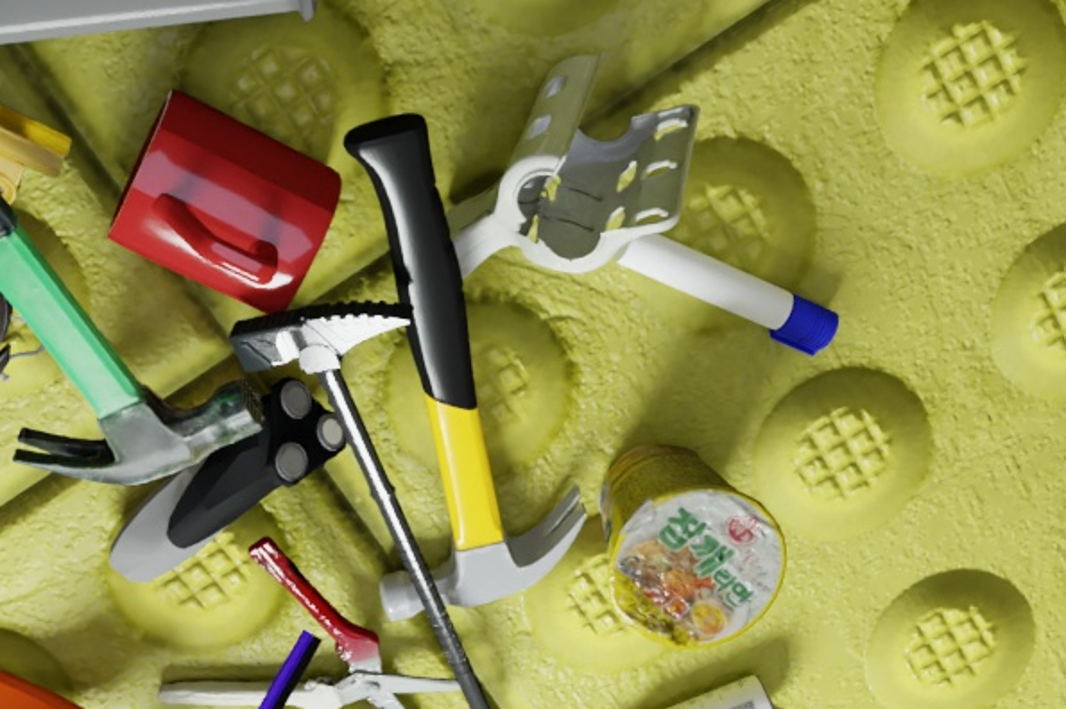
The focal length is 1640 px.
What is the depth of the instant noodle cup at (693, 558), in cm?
93.8
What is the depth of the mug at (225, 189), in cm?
83.4
